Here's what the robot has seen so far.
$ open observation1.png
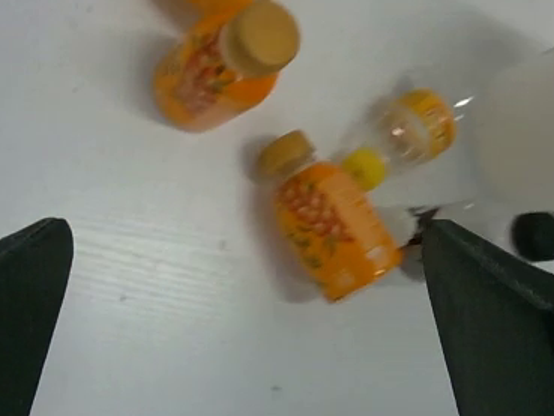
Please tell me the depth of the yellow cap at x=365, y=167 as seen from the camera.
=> about 44.5 centimeters
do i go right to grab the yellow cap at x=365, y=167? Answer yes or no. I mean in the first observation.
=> yes
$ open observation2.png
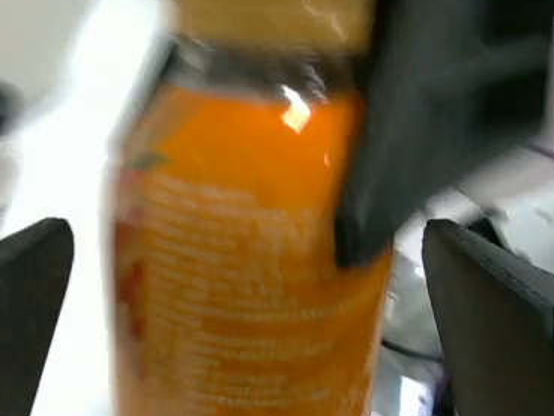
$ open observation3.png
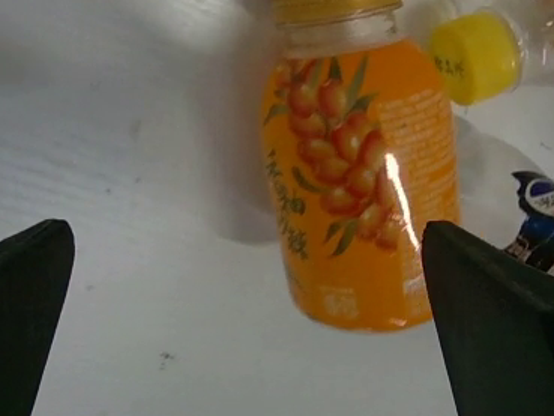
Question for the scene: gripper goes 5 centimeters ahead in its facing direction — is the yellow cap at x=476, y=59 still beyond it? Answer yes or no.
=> yes
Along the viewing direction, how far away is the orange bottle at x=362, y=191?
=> about 17.2 centimeters
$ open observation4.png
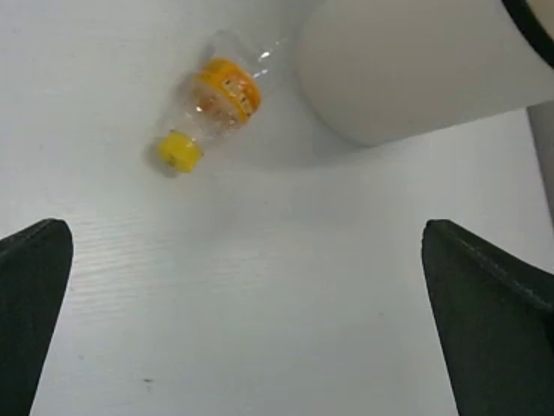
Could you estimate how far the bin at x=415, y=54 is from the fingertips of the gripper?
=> about 32.8 centimeters
